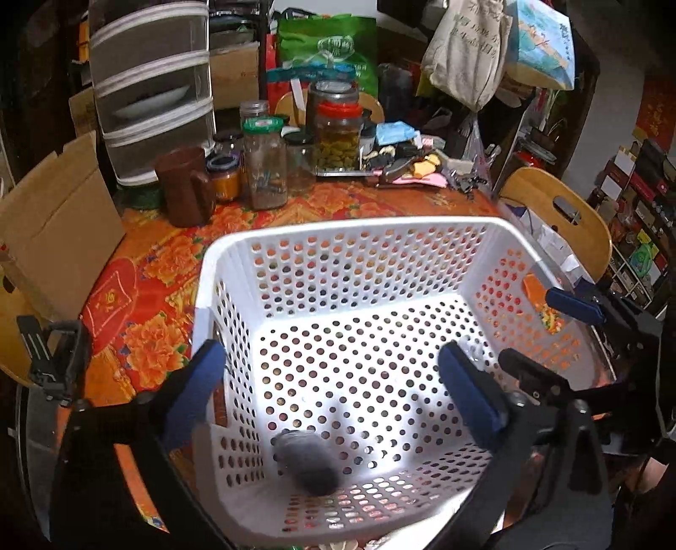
Range to point (186, 319)?
A) 259.8 cm
B) 122.8 cm
C) 27.4 cm
D) 58.0 cm
C
How far away does point (234, 167) sit from the point where this was shot?
A) 38.9 cm
B) 26.1 cm
A
What distance is the white basket at (220, 271) from the camera at?
A) 37.0 cm
B) 17.9 cm
B
What's the camera depth reading for the brown jug at (184, 186)?
A) 33.1 cm
B) 15.2 cm
A
Tell me the distance between the camera and the cluttered tray at (338, 172).
A) 29.0 cm
B) 48.6 cm
C) 81.5 cm
D) 17.3 cm
B
Depth to point (491, 118), please.
A) 108.9 cm
B) 264.9 cm
C) 69.9 cm
D) 169.9 cm
C
